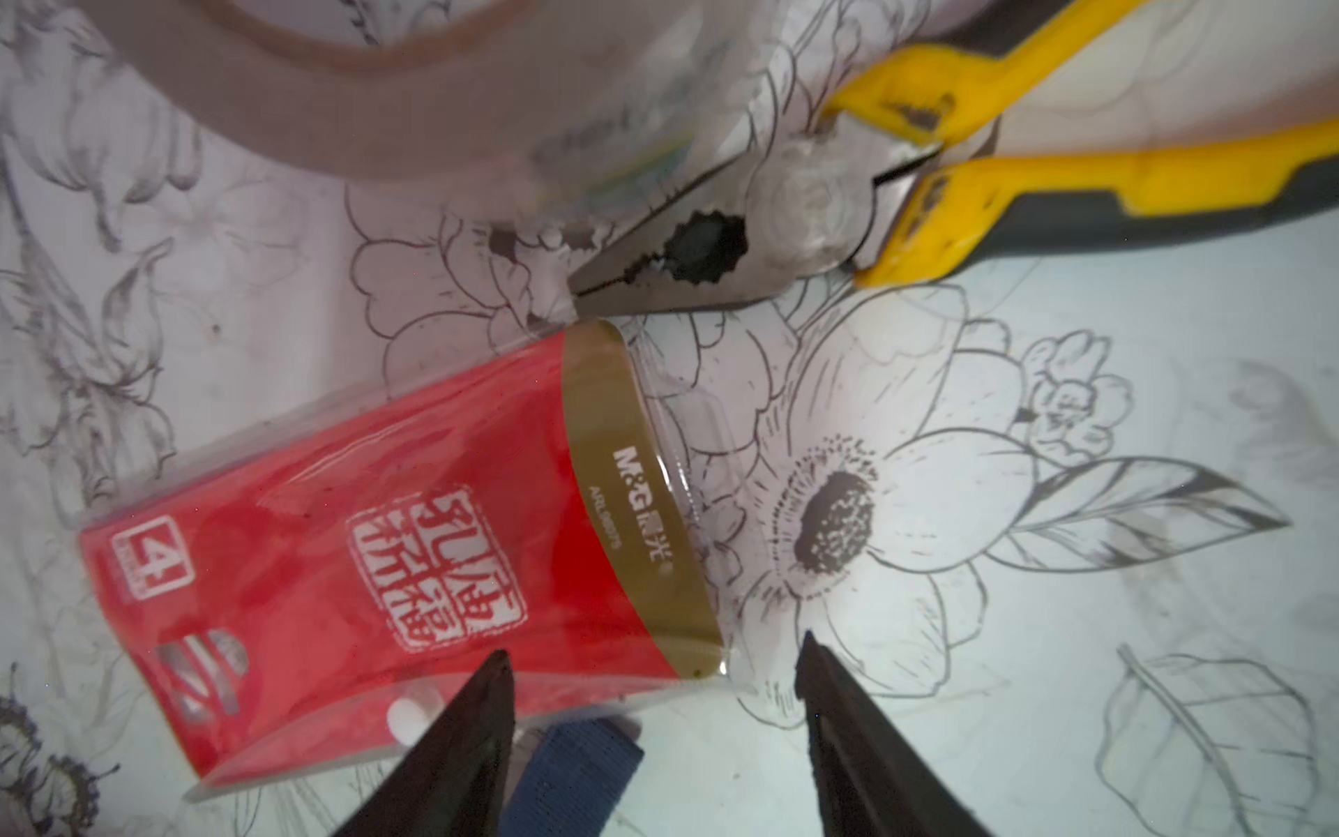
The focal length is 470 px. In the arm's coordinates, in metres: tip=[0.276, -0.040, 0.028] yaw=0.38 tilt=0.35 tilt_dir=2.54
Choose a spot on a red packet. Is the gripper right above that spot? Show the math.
Red packet: at (467, 524)
Where the gripper would land: (662, 638)
Error right in the picture ≈ -0.046 m
Error up in the picture ≈ 0.022 m
Picture right, in the arm's axes = (cos(yaw), sin(yaw)) = (cos(0.38), sin(0.38)) = (0.929, 0.371)
Picture up, in the arm's axes = (-sin(yaw), cos(yaw)) = (-0.371, 0.929)
Move = error right · picture right + error up · picture up = -0.046 · (0.929, 0.371) + 0.022 · (-0.371, 0.929) = (-0.051, 0.003) m
Goal = tip + move = (0.276, -0.040) + (-0.051, 0.003) = (0.225, -0.037) m
Distance to move = √((-0.051)² + 0.003²) = 0.051 m
Lined up (within 0.02 m)? 0.051 ≥ 0.02, so no
